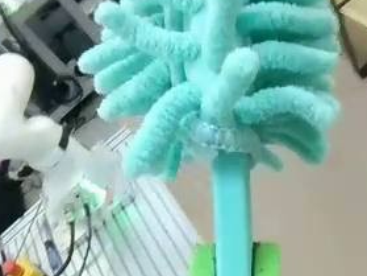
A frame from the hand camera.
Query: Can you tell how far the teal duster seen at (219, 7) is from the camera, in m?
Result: 0.107 m
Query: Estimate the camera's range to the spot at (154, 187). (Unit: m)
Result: 1.091 m
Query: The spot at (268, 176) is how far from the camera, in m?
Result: 0.776 m
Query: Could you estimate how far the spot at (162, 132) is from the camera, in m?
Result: 0.117 m
